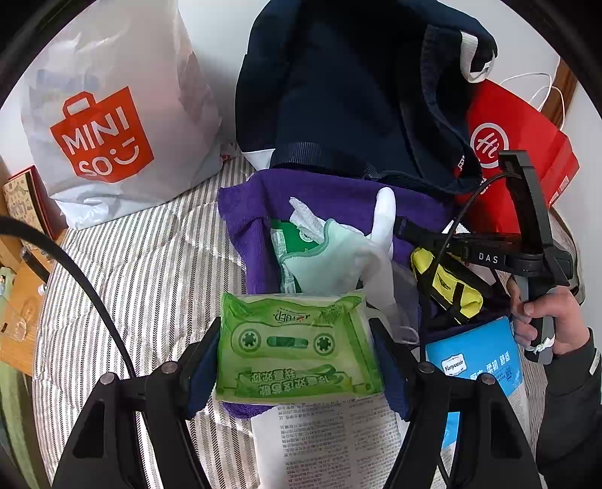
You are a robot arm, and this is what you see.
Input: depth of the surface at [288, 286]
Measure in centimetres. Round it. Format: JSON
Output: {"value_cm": 20}
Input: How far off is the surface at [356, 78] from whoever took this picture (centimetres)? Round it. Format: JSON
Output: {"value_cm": 23}
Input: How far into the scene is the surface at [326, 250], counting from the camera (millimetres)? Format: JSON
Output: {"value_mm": 202}
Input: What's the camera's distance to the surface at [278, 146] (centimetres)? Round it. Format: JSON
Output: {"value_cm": 24}
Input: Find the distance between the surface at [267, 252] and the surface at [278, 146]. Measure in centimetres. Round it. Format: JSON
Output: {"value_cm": 13}
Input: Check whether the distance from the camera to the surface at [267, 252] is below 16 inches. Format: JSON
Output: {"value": true}
